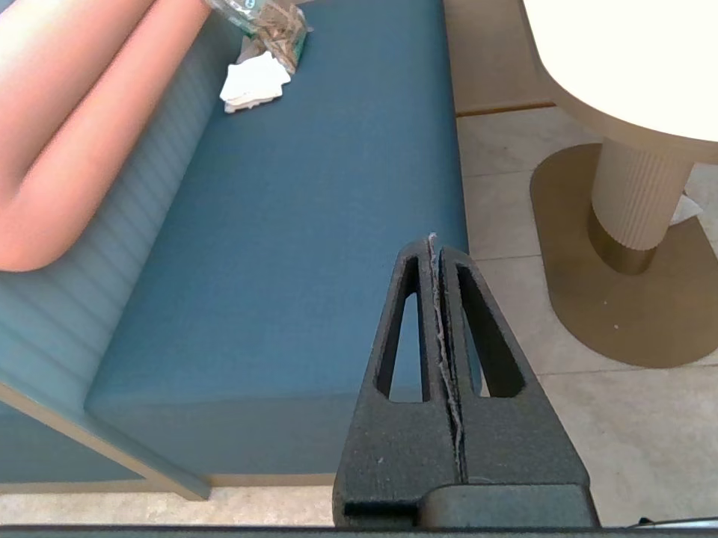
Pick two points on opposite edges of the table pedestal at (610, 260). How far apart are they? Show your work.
Physical size ≈ 44.6 cm
Endpoints: (546, 280), (703, 232)
Size in pixels = sqrt((703 - 546)^2 + (280 - 232)^2) = 164 px
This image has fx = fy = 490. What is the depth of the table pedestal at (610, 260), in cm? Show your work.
Depth = focal length * physical size / size in pixels = 490 * 44.6 / 164 = 133.3 cm
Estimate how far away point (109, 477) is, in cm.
94.4
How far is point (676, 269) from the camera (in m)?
1.265
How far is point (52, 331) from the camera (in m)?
0.623
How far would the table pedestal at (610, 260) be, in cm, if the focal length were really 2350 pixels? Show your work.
Depth = focal length * physical size / size in pixels = 2350 * 44.6 / 164 = 639.1 cm
